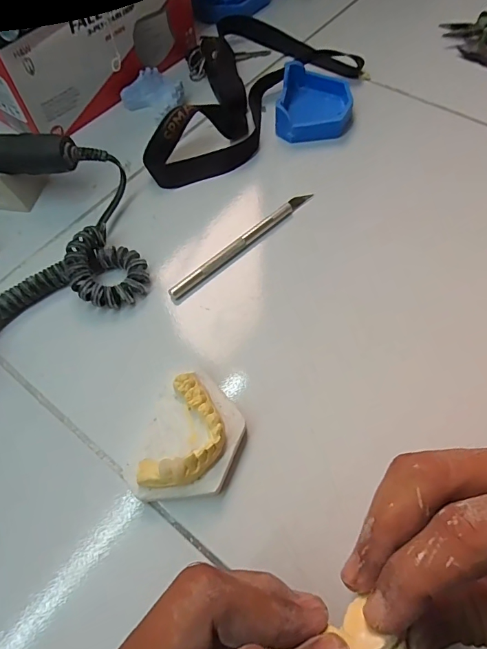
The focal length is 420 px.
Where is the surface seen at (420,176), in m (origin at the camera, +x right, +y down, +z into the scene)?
(0.181, -0.152, 0.431)

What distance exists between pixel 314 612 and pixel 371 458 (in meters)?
0.372

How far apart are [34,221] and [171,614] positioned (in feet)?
0.998

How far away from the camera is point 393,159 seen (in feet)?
1.439

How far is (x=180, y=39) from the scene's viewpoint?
41.3 centimetres

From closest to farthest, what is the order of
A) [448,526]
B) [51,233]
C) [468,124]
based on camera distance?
[448,526], [51,233], [468,124]

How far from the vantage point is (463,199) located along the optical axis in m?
0.408

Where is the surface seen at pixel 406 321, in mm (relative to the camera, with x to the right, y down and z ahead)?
(188, -4, 485)

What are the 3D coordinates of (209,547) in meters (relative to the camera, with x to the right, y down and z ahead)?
(-0.018, 0.117, 0.221)

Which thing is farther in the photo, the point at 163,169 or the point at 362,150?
the point at 362,150

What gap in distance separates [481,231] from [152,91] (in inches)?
13.36

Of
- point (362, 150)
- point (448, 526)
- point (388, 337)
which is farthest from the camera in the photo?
point (388, 337)

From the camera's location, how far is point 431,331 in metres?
0.469

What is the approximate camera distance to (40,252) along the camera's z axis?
1.064 feet

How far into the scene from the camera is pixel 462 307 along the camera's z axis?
1.452 ft

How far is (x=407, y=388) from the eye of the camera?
0.493m

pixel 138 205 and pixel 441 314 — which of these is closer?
pixel 138 205

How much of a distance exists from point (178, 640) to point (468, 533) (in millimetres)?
100

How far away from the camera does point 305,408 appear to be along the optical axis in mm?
538

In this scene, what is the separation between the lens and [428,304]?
18.31 inches

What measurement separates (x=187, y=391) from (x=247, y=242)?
125mm

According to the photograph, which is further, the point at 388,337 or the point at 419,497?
the point at 388,337
